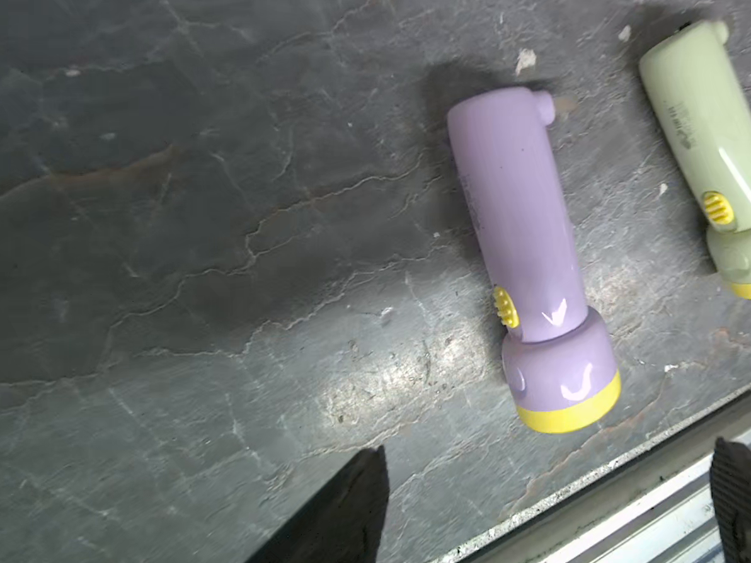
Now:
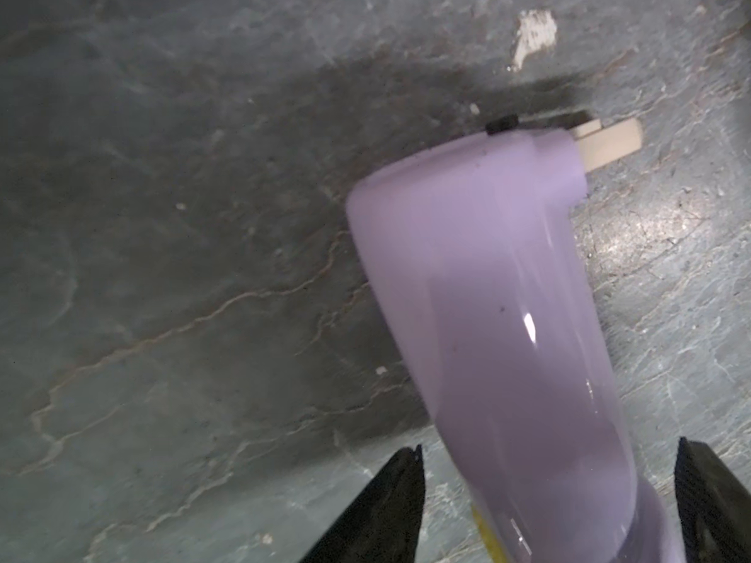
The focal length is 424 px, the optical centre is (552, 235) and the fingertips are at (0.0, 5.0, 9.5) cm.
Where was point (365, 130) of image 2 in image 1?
[443, 96]
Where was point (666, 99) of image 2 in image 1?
[589, 97]
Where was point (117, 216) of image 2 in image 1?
[319, 126]
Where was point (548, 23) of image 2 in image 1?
[532, 55]
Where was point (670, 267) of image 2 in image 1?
[596, 191]
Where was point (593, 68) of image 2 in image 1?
[553, 78]
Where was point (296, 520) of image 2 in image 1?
[374, 336]
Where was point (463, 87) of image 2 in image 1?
[491, 80]
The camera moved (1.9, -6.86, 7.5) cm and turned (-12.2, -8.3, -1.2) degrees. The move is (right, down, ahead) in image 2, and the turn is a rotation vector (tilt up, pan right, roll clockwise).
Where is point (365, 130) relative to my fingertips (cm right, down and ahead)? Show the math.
Match in image 1: (443, 96)
Lens distortion: small, but non-square pixels can throw off triangulation
Depth ≈ 8.4 cm
Right of the camera = (x − centre x) × depth / focal length = (365 − 552) × 8.4 / 424 = -3.7 cm
Down from the camera = (y − centre y) × depth / focal length = (130 − 235) × 8.4 / 424 = -2.1 cm
Offset = (right, down, depth) − fingertips = (-3.7, -2.1, 8.4) − (0.0, 5.0, 9.5) = (-3.7, -7.1, -1.1) cm
Between the fingers? no
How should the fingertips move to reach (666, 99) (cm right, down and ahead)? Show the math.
Match in image 1: (589, 97)
Lens distortion: small, but non-square pixels can throw off triangulation
Depth ≈ 9.8 cm
Right of the camera ≈ 2.7 cm
Down from the camera ≈ -2.9 cm
Offset = (right, down, depth) − fingertips = (2.7, -2.9, 9.8) − (0.0, 5.0, 9.5) = (2.7, -7.9, 0.3) cm
Between the fingers? no
